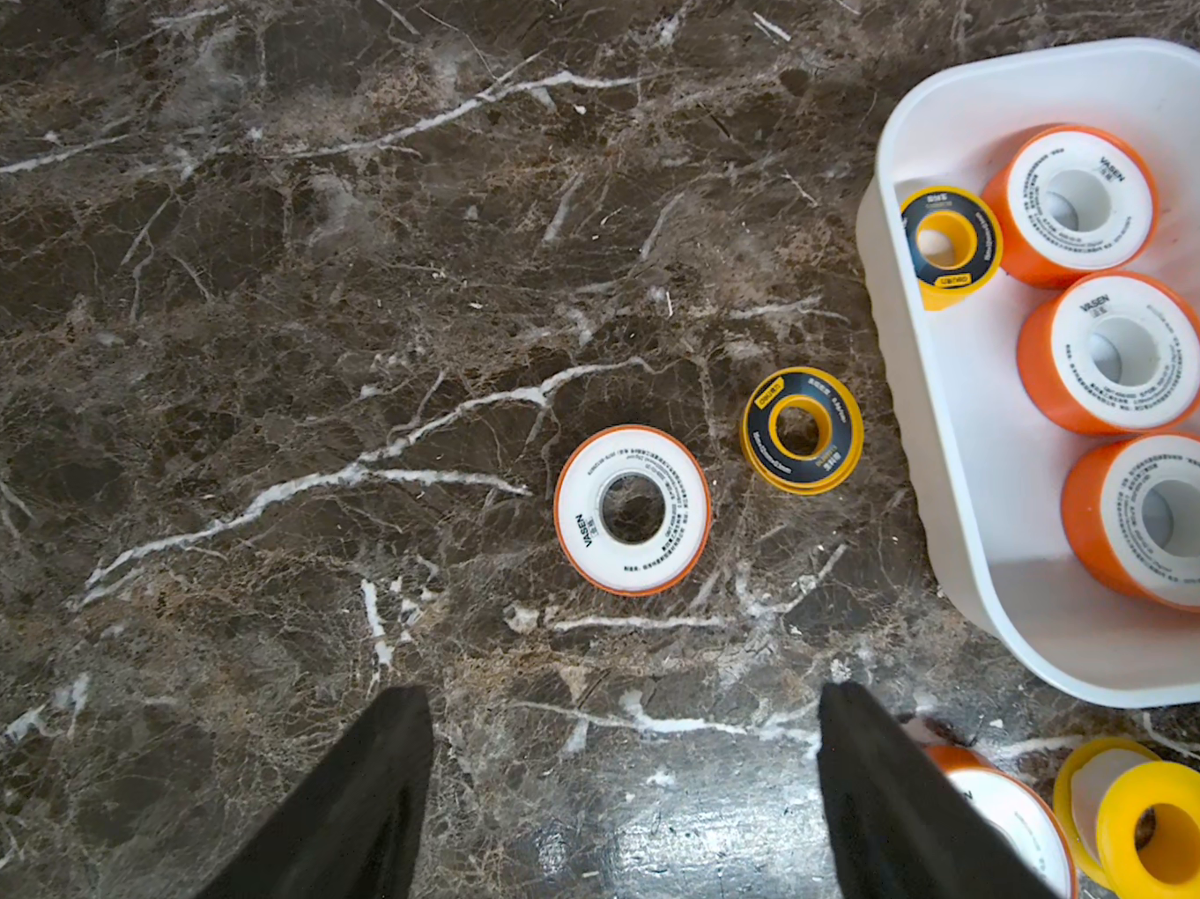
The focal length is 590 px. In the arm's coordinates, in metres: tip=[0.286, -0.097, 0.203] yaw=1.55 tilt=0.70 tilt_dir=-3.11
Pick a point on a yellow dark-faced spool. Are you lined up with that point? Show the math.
Yellow dark-faced spool: at (801, 431)
Spot straight below the gripper: (637, 592)
Offset right in the picture ≈ 0.083 m
Offset up in the picture ≈ 0.069 m
Picture right, in the arm's axes = (cos(yaw), sin(yaw)) = (cos(1.55), sin(1.55)) = (0.021, 1.000)
Picture up, in the arm's axes = (-sin(yaw), cos(yaw)) = (-1.000, 0.021)
Move = offset right · picture right + offset up · picture up = 0.083 · (0.021, 1.000) + 0.069 · (-1.000, 0.021) = (-0.067, 0.084) m
New position = tip + move = (0.286, -0.097) + (-0.067, 0.084) = (0.219, -0.013) m
Distance to move = √((-0.067)² + 0.084²) = 0.107 m
Lined up (within 0.02 m)? 0.107 ≥ 0.02, so no
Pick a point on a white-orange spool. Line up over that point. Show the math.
White-orange spool: at (632, 508)
Spot straight below the gripper: (637, 592)
Offset right in the picture ≈ -0.003 m
Offset up in the picture ≈ 0.034 m
Picture right, in the arm's axes = (cos(yaw), sin(yaw)) = (cos(1.55), sin(1.55)) = (0.021, 1.000)
Picture up, in the arm's axes = (-sin(yaw), cos(yaw)) = (-1.000, 0.021)
Move = offset right · picture right + offset up · picture up = -0.003 · (0.021, 1.000) + 0.034 · (-1.000, 0.021) = (-0.034, -0.002) m
New position = tip + move = (0.286, -0.097) + (-0.034, -0.002) = (0.252, -0.099) m
Distance to move = √((-0.034)² + (-0.002)²) = 0.034 m
Already lined up (within 0.02 m)? 0.034 ≥ 0.02, so no
